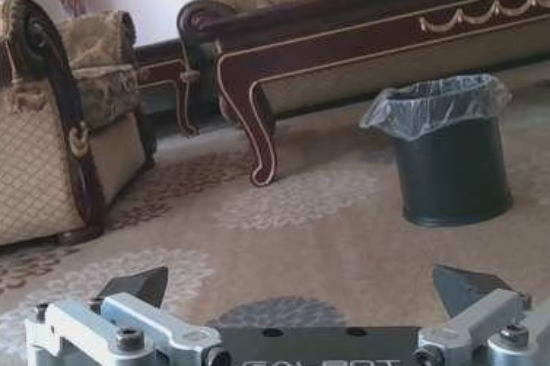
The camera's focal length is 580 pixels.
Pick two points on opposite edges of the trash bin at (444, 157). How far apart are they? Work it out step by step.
Physical size: about 31.1 cm
Edges: (431, 82), (456, 224)
Size in pixels = sqrt((456 - 431)^2 + (224 - 82)^2) = 144 px
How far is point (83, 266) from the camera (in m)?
1.396
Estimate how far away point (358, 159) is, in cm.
181.5
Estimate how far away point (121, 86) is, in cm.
192.1
